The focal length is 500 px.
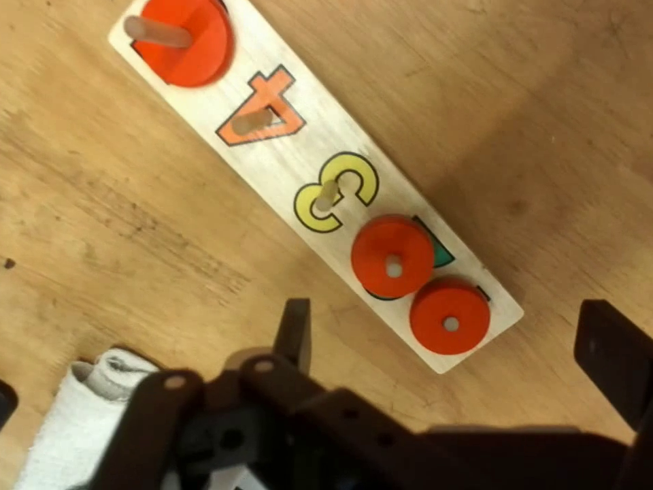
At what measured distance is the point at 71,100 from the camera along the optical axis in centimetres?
23.0

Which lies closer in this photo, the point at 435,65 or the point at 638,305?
the point at 435,65

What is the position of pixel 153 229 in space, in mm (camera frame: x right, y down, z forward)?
(-84, -7, 248)

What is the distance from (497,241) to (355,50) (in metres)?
0.108

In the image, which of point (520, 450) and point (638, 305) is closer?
point (520, 450)

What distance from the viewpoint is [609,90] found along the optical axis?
0.674 ft

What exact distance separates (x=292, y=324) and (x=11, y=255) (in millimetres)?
195

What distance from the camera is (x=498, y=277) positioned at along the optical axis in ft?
0.782

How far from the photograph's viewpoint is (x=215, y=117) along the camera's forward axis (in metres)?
0.225

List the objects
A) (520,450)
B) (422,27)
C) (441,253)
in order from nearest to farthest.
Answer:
(520,450)
(422,27)
(441,253)

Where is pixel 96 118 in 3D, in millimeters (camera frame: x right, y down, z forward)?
(-103, -57, 232)

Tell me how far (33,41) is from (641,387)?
0.260 metres

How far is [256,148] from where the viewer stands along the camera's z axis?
22.7cm

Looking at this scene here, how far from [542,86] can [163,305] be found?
20.8cm

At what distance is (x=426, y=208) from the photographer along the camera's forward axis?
8.69 inches

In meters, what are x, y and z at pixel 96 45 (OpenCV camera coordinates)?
(-0.099, -0.086, 0.221)

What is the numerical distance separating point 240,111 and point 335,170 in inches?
1.93

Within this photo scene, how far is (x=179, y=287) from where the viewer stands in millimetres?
257

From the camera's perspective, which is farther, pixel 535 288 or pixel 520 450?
pixel 535 288

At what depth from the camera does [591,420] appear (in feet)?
0.848

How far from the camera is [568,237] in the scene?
0.749 ft

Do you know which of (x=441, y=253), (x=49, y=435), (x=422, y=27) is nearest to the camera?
(x=422, y=27)

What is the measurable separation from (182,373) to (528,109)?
17.8cm
